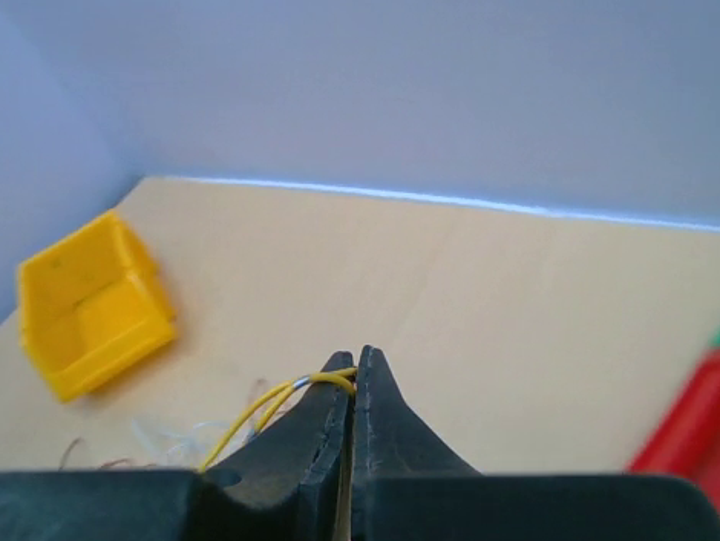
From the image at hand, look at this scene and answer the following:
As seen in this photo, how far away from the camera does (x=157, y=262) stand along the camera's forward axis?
2.289 ft

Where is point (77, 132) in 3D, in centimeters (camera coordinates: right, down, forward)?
(-37.6, -18.4, 81.9)

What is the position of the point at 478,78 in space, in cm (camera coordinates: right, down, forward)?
(9.3, -15.0, 47.3)

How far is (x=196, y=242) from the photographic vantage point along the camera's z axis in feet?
2.290

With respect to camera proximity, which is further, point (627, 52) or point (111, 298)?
point (111, 298)

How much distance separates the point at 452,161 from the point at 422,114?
53 millimetres

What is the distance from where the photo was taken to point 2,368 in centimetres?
66.0

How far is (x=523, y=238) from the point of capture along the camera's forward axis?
1.726 ft

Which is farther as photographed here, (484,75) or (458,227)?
(458,227)

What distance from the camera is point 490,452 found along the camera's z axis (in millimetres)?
399

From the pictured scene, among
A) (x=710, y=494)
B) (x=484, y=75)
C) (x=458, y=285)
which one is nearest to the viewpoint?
(x=710, y=494)

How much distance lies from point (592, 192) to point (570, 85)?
102 mm

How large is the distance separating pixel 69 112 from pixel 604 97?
0.678m

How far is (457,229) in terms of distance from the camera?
563 mm

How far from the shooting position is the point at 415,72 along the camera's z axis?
49.9 centimetres

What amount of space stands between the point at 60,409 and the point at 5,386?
0.329ft

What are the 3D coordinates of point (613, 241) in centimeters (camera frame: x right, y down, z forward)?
(20.7, -2.4, 48.8)

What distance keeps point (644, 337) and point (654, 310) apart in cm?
2.6

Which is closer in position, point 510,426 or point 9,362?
point 510,426

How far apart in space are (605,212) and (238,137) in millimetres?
407

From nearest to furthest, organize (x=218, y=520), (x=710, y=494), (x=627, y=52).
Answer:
(x=218, y=520), (x=710, y=494), (x=627, y=52)

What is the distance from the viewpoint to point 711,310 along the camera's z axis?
16.28 inches

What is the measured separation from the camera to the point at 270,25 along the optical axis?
54.0cm
